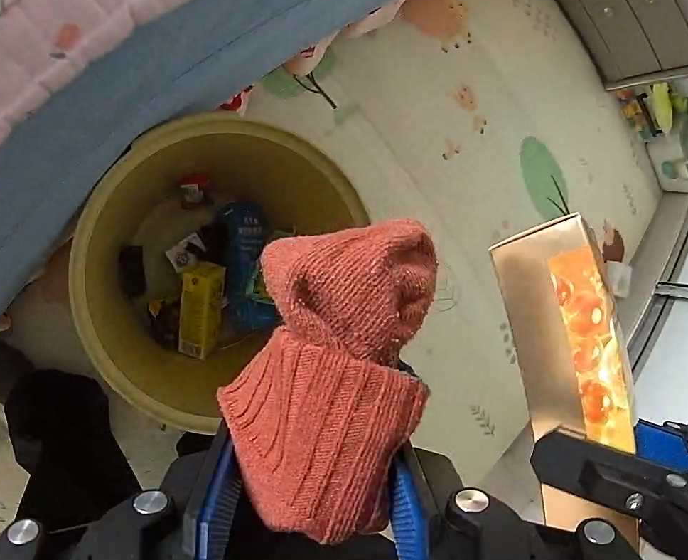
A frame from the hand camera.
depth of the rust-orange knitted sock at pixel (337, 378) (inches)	3.4
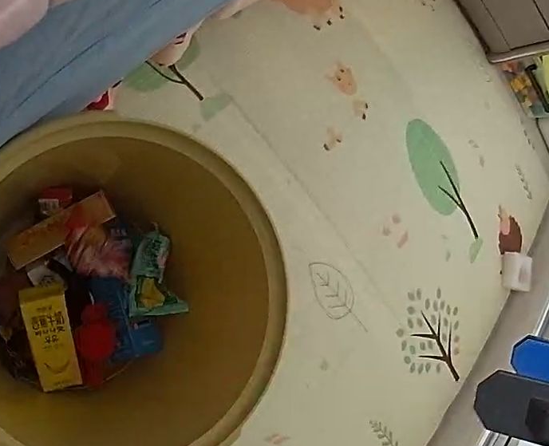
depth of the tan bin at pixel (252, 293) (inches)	17.3
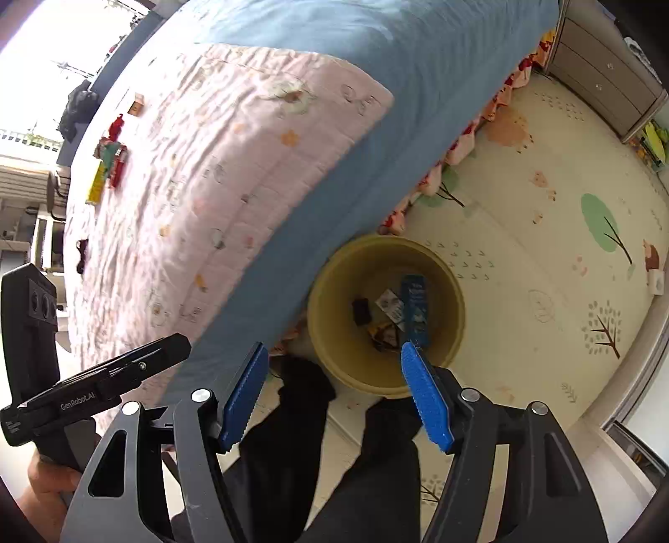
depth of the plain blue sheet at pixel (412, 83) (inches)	9.2
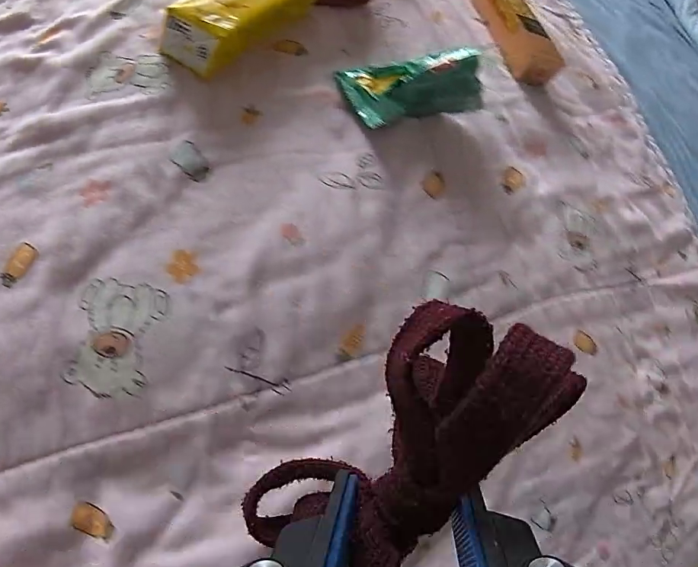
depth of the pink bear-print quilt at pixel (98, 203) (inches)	8.6
